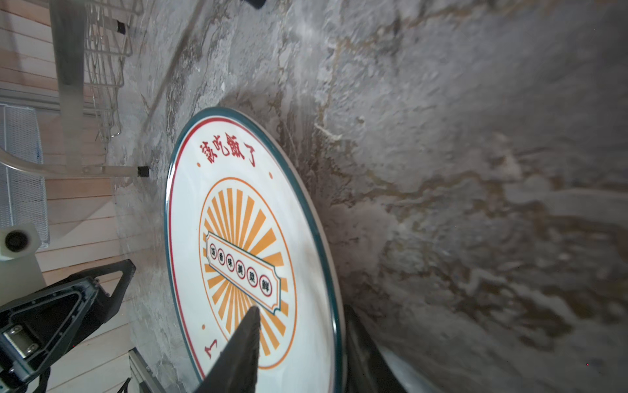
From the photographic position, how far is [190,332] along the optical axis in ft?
0.681

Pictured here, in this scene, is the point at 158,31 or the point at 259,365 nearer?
the point at 259,365

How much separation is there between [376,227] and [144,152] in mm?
397

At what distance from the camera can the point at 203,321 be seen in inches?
7.82

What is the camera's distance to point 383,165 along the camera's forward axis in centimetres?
8.9

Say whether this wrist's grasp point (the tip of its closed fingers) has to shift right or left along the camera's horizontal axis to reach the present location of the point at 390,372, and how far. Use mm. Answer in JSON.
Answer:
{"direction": "right", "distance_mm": 24}

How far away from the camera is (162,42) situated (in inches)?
9.88

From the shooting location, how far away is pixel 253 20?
5.41 inches

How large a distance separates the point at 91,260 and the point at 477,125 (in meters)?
0.929

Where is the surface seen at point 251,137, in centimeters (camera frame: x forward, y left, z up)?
(11.5, 2.6, 2.8)

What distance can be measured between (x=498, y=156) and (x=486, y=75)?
2.3 centimetres

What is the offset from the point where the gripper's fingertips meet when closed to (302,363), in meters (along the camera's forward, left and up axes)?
(0.022, 0.000, -0.034)

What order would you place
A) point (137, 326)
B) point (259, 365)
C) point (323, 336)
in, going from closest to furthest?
point (323, 336) → point (259, 365) → point (137, 326)

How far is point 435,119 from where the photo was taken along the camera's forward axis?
75 millimetres

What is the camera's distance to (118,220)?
2.057 ft

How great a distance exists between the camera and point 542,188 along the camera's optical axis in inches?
2.33

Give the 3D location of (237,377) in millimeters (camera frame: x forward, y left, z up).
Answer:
(63, 18, -49)

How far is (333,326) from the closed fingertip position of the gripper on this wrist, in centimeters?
1.5

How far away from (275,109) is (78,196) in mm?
840

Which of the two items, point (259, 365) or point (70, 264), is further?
point (70, 264)

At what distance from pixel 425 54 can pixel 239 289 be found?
0.543 feet

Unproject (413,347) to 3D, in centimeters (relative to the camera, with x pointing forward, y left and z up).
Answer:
(8.6, -4.4, -5.6)

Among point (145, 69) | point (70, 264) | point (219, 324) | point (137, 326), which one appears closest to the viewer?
point (219, 324)

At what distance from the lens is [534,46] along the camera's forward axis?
0.058 metres

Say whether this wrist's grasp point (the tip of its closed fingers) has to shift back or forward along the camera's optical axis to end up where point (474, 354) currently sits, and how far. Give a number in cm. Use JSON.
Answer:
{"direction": "back", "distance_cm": 2.2}

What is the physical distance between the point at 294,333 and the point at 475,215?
103 mm

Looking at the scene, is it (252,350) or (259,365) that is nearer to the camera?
(252,350)
